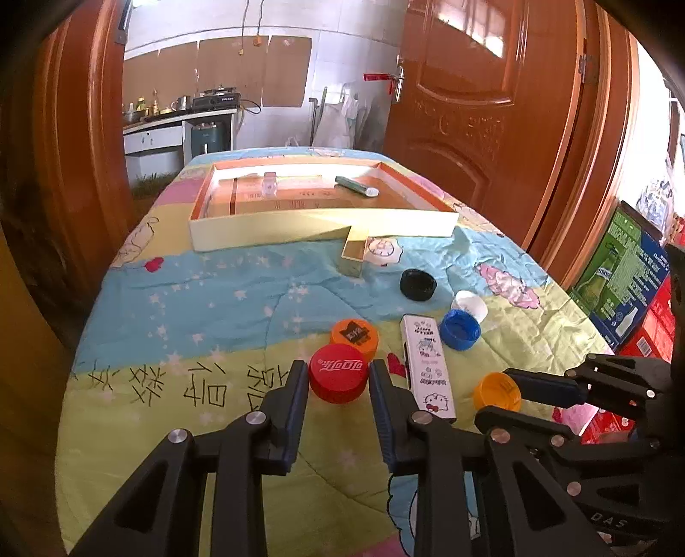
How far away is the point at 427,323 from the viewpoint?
174mm

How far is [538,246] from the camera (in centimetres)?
54.8

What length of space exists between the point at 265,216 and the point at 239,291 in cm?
7.6

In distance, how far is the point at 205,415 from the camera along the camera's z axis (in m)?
0.115

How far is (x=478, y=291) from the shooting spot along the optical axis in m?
0.227

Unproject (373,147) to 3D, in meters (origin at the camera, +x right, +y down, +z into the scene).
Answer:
(0.222, -1.012, 1.529)

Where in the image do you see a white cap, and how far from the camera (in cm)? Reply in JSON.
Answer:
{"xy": [470, 304], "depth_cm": 19.4}

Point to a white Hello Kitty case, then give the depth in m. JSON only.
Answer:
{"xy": [427, 371], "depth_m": 0.146}

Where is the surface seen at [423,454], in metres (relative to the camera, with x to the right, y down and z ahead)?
(0.025, 0.047, 0.066)

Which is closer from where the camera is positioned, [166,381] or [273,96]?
[166,381]

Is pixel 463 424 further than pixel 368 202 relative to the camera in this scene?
No

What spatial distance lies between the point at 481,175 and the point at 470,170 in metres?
0.046

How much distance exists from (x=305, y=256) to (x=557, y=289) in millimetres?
334

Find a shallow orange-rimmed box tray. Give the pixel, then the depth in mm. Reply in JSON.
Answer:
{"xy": [326, 232], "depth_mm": 253}

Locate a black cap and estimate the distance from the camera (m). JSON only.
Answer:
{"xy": [418, 285], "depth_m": 0.211}

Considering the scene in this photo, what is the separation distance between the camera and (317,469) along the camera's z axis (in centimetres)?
10.6

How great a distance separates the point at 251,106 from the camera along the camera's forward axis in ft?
5.062

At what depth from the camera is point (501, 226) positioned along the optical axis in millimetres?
621

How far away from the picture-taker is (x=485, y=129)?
1.861ft

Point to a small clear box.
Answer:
(270, 187)

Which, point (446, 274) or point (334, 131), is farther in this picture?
point (334, 131)

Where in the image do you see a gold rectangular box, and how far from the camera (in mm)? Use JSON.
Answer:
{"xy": [355, 257], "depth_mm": 215}
